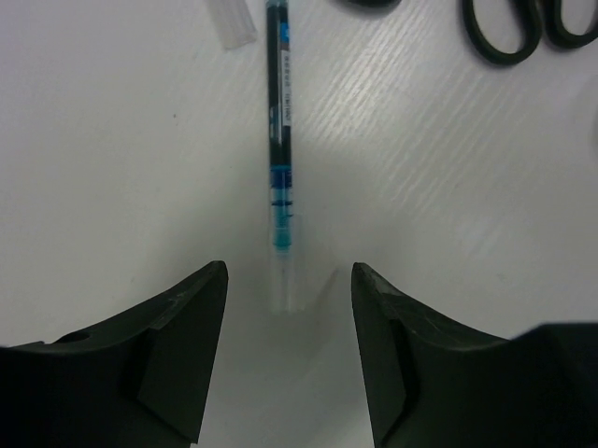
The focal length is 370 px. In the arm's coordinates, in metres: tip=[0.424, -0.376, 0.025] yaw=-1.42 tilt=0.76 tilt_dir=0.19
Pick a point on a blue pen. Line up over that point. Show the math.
Blue pen: pixel (277, 193)
Spot straight below the gripper: (290, 260)
Gap right in the picture ≈ -0.005 m
Gap up in the picture ≈ 0.030 m
Picture right, in the arm's axes = (cos(yaw), sin(yaw)) = (cos(-1.42), sin(-1.42)) = (0.150, -0.989)
Picture up, in the arm's axes = (-sin(yaw), cos(yaw)) = (0.989, 0.150)
Move = gap right × picture right + gap up × picture up = -0.005 × (0.150, -0.989) + 0.030 × (0.989, 0.150) = (0.029, 0.009) m
Target = tip + move = (0.424, -0.376) + (0.029, 0.009) = (0.453, -0.367) m
Length of the move = √(0.029² + 0.009²) = 0.030 m
Already lined up (within 0.02 m)? 0.030 ≥ 0.02, so no
